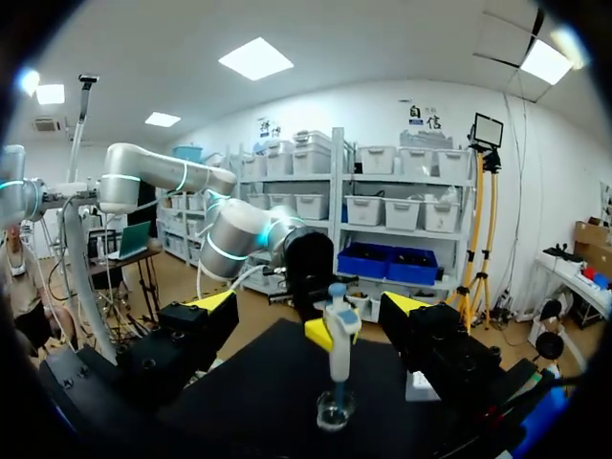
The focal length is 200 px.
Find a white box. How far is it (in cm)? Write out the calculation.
Position in the image: (364, 207)
Edge pixels: (348, 210), (381, 210)
Size in the image = 381 - 348 = 33 px
True size ≈ 26.2 cm
Depth = focal length · true size / size in the image = 200 · 26.2 / 33 = 158.8 cm
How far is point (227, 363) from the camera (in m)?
0.389
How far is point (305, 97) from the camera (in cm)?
231.2
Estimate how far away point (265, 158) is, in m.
2.094
